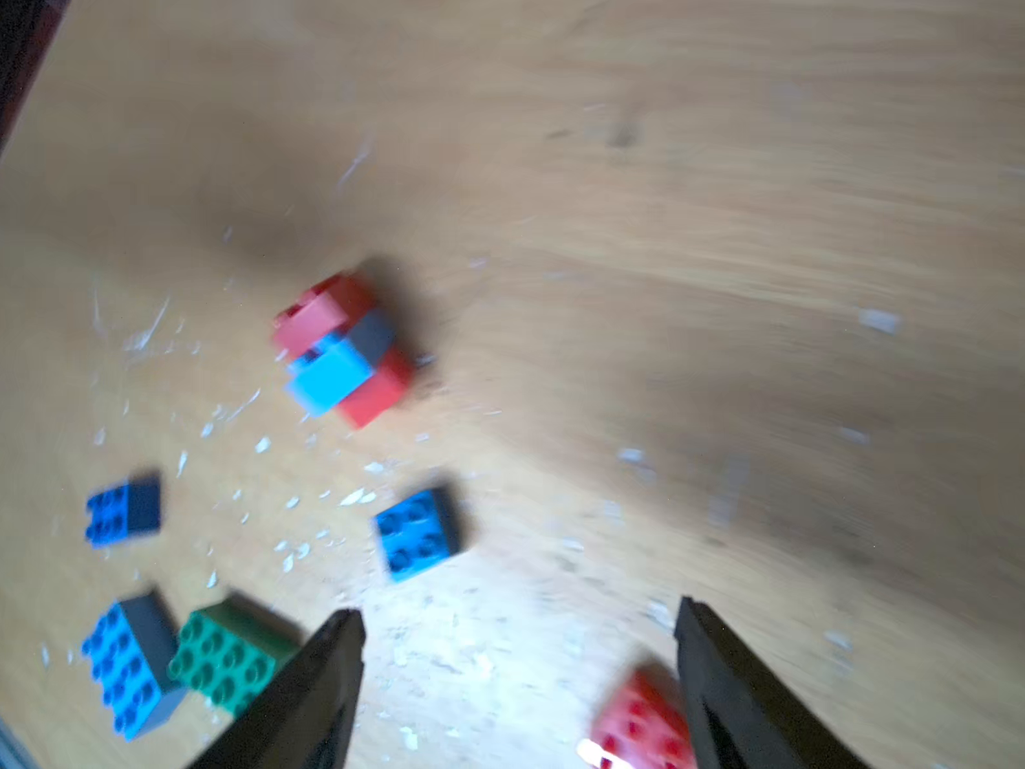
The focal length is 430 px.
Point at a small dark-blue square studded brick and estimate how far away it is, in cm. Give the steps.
Position in the image: (417, 527)
Edge pixels: (382, 545), (455, 523)
Span in the image = sqrt((455 - 382)^2 + (545 - 523)^2) = 76 px
Actual span: about 3.6 cm
Depth = focal length * actual span / span in the image = 430 * 3.6 / 76 = 20.4 cm
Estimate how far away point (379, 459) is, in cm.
23.6
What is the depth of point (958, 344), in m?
0.164
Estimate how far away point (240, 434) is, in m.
0.272
